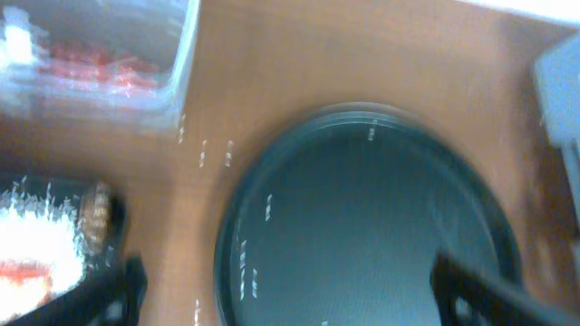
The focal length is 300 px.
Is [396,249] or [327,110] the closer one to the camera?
[396,249]

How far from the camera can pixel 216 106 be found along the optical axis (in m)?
0.35

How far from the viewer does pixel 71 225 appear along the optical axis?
0.28 m

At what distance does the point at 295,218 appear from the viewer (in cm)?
33.1

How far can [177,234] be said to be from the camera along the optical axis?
303 mm

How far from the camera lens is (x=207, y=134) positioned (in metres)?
0.34

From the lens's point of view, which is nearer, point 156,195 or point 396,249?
point 156,195

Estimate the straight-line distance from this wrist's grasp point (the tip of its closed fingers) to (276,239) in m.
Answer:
0.23

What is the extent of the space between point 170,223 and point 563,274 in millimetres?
509

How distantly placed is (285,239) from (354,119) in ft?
0.58

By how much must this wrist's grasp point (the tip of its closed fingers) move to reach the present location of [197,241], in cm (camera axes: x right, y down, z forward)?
(-9.8, 4.7, 21.0)

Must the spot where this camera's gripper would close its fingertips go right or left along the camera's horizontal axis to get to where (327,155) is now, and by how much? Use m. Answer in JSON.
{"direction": "right", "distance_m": 0.045}

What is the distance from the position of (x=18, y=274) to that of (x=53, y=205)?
0.208ft

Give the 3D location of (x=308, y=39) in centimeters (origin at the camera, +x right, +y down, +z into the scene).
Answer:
(2.3, -17.3, 40.8)

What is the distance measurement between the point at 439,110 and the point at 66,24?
1.599ft

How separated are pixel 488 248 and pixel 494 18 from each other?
39.7cm

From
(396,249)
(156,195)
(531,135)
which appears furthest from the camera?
(531,135)

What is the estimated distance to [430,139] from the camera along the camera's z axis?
0.40 metres

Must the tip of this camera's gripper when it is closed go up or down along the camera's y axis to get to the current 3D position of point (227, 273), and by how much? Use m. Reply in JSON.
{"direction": "down", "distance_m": 0.078}

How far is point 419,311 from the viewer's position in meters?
0.34

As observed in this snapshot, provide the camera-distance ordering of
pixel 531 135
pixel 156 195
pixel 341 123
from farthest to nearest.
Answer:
1. pixel 531 135
2. pixel 341 123
3. pixel 156 195

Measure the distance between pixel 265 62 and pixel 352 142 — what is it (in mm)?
154

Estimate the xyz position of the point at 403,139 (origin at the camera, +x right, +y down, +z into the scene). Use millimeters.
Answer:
(148, -32, 389)

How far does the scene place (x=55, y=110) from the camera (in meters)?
0.31

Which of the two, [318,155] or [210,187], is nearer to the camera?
[210,187]

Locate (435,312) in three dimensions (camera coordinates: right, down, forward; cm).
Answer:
(16.7, 17.3, 33.9)

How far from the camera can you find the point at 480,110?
44.2cm
